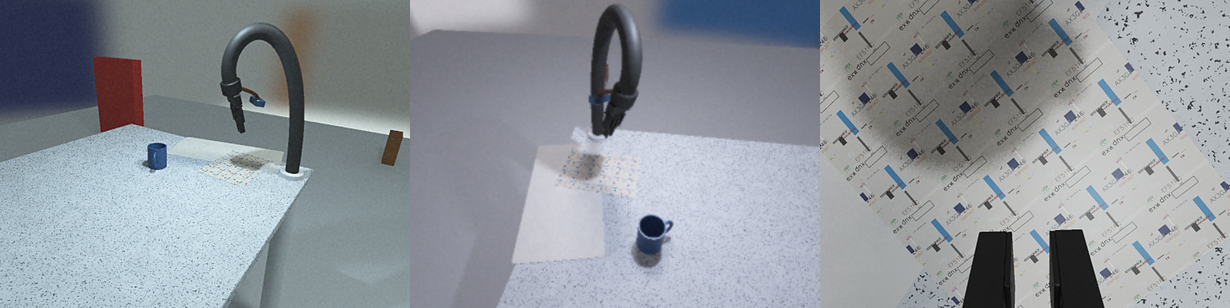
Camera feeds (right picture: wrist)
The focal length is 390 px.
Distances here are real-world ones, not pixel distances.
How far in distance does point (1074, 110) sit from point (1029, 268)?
121 mm

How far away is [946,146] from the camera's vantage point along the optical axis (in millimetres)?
278

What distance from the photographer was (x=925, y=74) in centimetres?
27.1

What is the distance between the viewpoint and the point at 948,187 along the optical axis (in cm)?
28.2

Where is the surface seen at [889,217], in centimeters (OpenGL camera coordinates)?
(-10.2, -4.7, -29.0)

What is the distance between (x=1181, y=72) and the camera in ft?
0.847

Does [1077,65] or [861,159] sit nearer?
[1077,65]

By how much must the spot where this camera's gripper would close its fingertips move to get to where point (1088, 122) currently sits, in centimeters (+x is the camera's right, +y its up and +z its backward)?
(4.2, 5.2, -15.6)

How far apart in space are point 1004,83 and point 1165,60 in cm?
11.0

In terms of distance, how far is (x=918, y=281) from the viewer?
297 millimetres

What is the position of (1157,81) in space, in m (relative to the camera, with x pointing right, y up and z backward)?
(0.090, 0.049, -0.260)

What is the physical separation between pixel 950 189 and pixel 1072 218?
0.091 m

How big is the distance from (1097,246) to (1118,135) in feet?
0.265

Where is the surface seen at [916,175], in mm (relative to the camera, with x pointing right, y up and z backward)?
(-79, -16, -283)

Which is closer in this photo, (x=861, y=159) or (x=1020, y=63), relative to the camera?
(x=1020, y=63)

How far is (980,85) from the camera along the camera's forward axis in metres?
0.269

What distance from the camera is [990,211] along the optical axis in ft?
0.926

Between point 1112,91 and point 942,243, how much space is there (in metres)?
0.166

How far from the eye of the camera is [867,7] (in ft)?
0.878

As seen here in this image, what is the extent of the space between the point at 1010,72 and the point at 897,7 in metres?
0.090

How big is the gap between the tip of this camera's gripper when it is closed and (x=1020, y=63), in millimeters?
179

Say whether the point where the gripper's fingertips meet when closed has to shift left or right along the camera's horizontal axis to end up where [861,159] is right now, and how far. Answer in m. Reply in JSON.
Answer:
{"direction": "left", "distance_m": 0.122}

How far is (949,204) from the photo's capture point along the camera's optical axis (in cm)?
28.4
